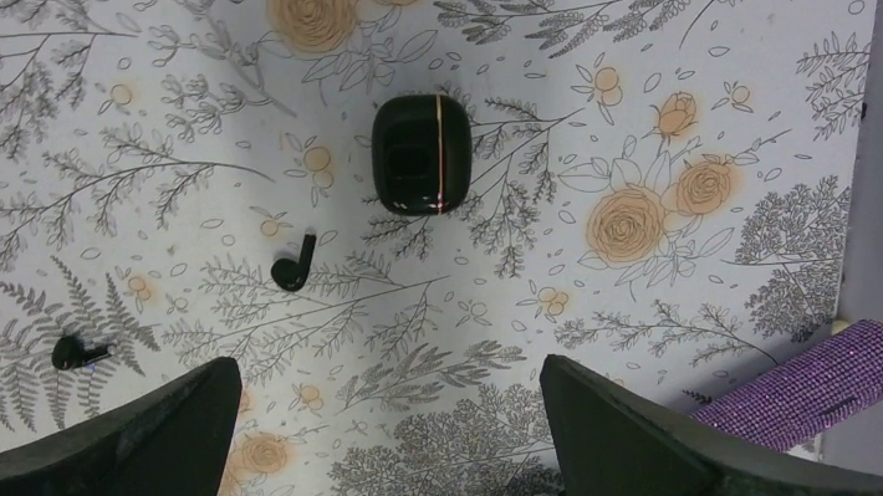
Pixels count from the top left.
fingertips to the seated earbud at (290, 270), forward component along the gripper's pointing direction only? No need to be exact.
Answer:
102 millimetres
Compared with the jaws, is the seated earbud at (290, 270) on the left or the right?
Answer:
left
